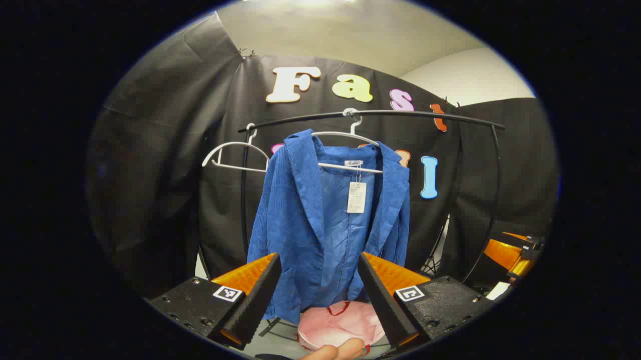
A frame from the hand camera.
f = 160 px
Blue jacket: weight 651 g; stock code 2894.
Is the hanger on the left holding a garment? No, the hanger on the left is empty.
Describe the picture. A blue jacket with a tag hangs on a white hanger from a black rack, in front of a black curtain with colorful letters, with two orange and black gripper jaws in the foreground.
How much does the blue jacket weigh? 651 g
For the surface at (336, 81) and the black rail at pixel (400, 114), whose distance to the camera is larger? the surface at (336, 81)
